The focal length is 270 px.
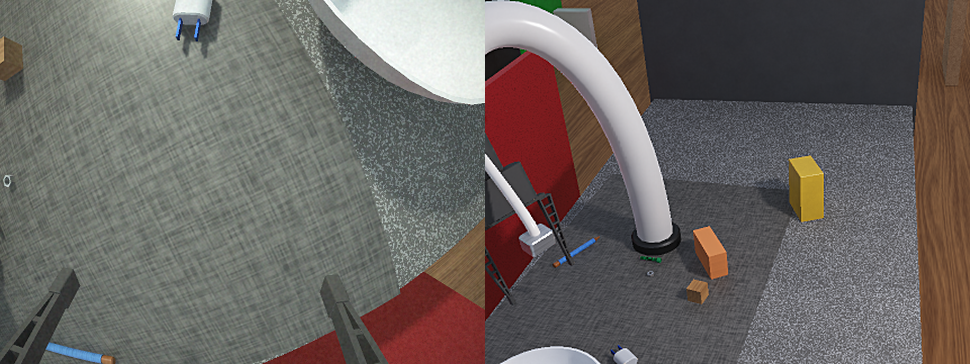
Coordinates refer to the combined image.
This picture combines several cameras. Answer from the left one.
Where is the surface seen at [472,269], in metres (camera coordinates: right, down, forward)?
(0.983, 0.362, 0.835)

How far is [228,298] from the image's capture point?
182mm

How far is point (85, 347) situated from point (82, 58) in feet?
0.800

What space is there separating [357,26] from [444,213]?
0.160 m

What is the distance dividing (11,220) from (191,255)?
0.165 meters

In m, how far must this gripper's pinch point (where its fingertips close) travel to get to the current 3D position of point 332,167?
0.121

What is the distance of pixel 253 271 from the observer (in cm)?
18.1

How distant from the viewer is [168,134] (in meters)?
0.174

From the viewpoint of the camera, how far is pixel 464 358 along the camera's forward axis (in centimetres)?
27.4

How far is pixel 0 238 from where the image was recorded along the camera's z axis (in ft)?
0.578

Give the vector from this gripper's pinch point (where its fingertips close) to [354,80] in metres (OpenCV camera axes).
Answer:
(0.098, -0.112, 0.074)

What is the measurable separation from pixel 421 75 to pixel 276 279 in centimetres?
18.0

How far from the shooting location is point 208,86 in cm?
17.2

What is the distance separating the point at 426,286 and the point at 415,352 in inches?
7.29

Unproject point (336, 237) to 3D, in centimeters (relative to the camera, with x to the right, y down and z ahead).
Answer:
(6.6, 3.8, 18.0)

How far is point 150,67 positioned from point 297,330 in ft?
0.720

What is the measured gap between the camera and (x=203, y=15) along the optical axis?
155 mm

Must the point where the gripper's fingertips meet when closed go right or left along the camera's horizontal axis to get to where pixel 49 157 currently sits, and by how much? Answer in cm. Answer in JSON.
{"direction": "left", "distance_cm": 13.0}

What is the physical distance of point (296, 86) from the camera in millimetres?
173

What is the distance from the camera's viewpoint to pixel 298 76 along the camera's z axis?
173 mm

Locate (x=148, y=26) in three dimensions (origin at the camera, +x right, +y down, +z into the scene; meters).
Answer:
(-0.066, -0.113, 0.168)
